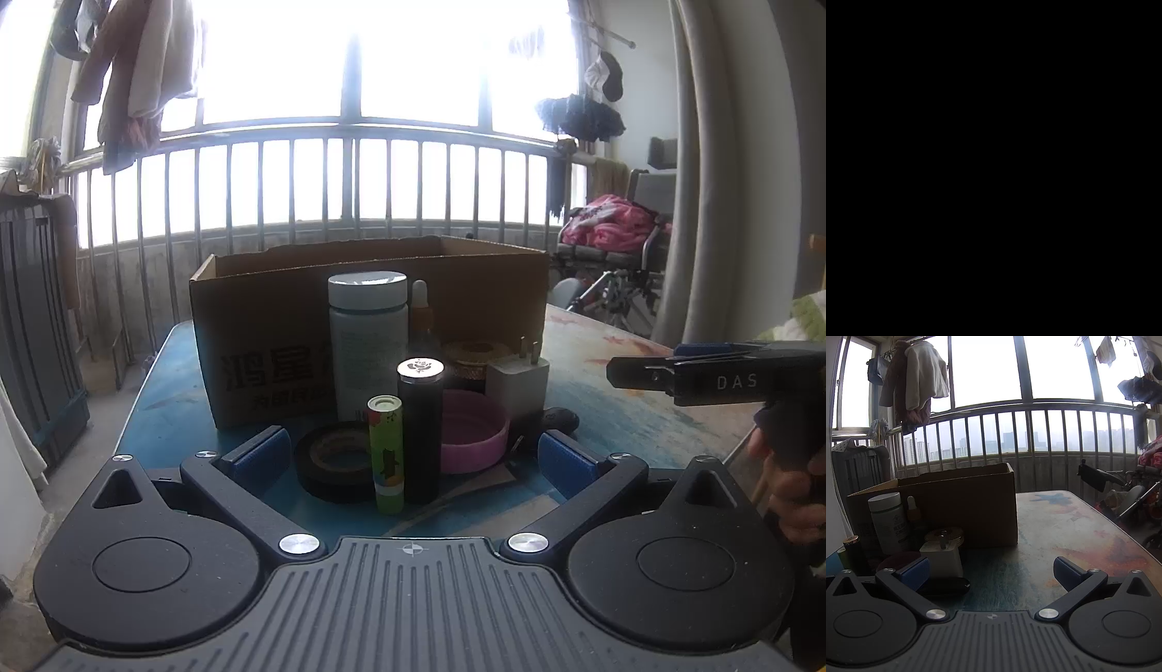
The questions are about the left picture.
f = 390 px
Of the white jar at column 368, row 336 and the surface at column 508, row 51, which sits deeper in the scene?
The surface at column 508, row 51.
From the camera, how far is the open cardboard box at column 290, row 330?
I'd estimate 26.0 centimetres.
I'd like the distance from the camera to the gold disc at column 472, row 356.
About 29.1 centimetres.
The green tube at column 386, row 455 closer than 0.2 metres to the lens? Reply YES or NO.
YES
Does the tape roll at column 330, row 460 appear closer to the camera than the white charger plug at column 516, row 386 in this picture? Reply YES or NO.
YES
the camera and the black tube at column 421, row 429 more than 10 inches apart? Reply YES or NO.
NO
